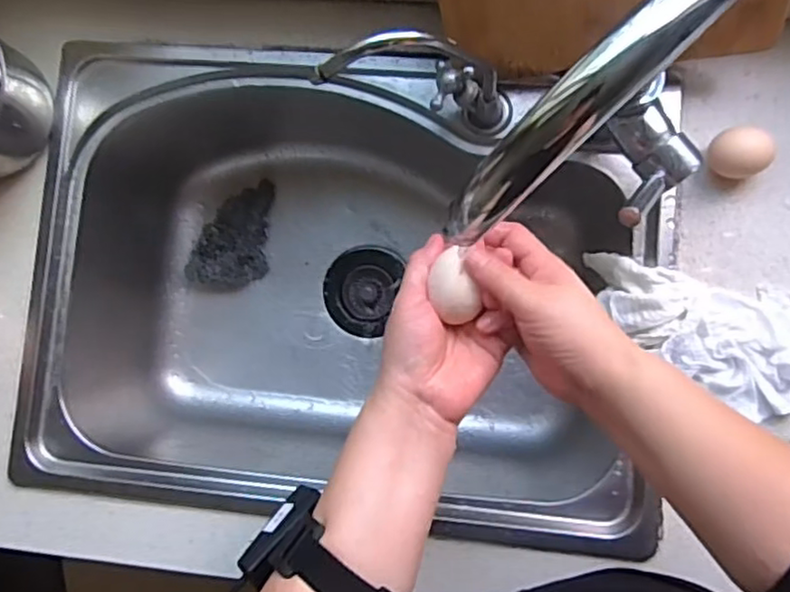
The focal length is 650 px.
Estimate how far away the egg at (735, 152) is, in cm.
55.0
